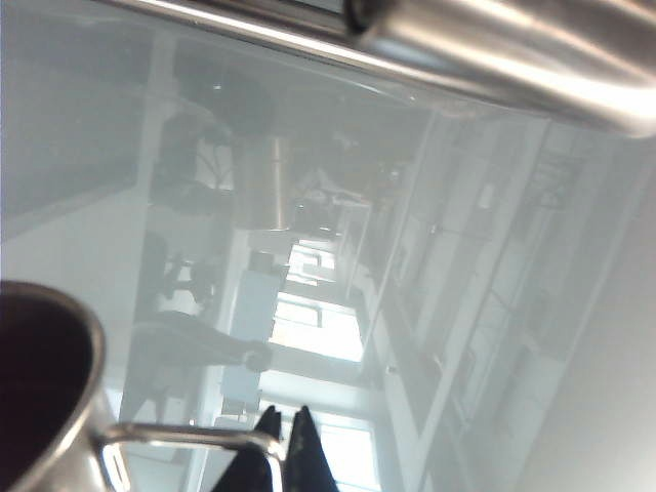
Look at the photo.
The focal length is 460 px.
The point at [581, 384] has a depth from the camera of 0.366 metres.
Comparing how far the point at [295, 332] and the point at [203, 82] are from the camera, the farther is the point at [295, 332].
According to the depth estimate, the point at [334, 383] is 0.373 metres from the camera.
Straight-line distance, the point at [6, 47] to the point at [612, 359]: 0.474 metres.
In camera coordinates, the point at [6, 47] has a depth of 0.289 metres.
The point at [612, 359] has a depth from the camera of 0.360 metres.
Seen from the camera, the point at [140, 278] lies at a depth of 0.341 metres.
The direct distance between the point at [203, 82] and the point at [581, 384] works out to 0.356 metres.
